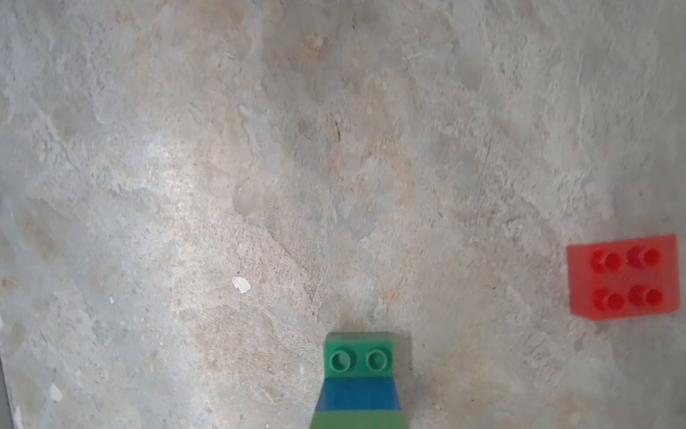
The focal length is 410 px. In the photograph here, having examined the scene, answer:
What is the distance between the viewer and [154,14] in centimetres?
21.3

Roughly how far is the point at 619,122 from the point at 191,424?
9.90 inches

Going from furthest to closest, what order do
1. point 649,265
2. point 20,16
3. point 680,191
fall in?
point 20,16
point 680,191
point 649,265

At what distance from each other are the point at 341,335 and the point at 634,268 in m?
0.133

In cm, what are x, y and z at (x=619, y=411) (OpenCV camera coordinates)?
(13.7, 9.1, 18.8)

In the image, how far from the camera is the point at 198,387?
0.659 feet

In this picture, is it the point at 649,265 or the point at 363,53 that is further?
the point at 363,53

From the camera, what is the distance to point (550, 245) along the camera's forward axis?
0.640ft

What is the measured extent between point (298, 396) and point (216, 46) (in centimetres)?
16.4

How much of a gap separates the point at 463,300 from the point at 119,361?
17.6cm

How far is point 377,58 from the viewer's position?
205mm

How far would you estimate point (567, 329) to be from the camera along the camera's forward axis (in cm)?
19.2

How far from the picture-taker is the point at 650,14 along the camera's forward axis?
199 millimetres

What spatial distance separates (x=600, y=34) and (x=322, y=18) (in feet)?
0.428

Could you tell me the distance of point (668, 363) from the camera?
188 millimetres

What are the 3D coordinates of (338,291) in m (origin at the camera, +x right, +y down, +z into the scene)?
(-0.002, 0.037, 0.199)

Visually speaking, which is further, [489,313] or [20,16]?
[20,16]

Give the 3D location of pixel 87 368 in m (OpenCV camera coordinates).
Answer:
(-0.131, 0.074, 0.205)

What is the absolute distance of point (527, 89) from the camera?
0.658 feet

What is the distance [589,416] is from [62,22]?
1.031 ft

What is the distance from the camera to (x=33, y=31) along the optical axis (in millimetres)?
216

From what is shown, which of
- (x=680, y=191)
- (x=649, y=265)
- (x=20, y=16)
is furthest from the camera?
(x=20, y=16)
